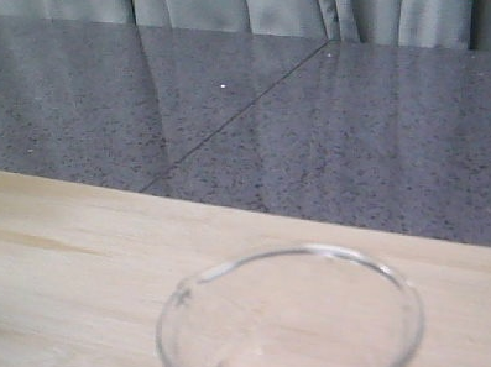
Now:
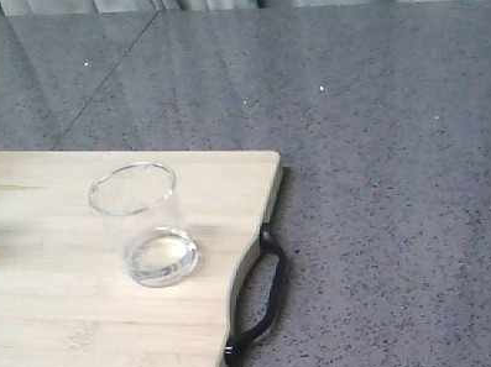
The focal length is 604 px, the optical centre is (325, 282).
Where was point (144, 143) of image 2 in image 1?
[288, 205]
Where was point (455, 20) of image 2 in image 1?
out of view
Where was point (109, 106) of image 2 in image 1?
[243, 143]
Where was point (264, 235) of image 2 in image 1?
out of view
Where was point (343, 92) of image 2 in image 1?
out of view
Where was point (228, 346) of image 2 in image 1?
out of view
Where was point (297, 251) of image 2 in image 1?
out of view
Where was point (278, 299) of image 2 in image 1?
out of view
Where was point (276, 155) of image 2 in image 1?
out of view
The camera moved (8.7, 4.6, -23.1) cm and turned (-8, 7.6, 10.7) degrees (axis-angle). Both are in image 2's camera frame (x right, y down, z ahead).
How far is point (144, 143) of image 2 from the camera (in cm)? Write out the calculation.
Same point in image 1: (288, 205)
Lens distortion: small
Corrected for the turn = (288, 205) rotated by (8, -7.6, -10.7) degrees = (182, 132)
Parallax in x = 182 - 144 = 38 px
Pixels from centre = 182 - 325 = -143 px
Depth = (focal length * move right - pixels from centre * move ahead) / parallax = (604 * 8.7 - (-143) * (-23.1)) / 38 = (5254.8 - 3303.3) / 38 = 1951.5 / 38 = 51.4 cm
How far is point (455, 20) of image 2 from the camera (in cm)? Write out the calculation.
Same point in image 1: out of view, so can't triangulate
Depth ~ 63.7 cm
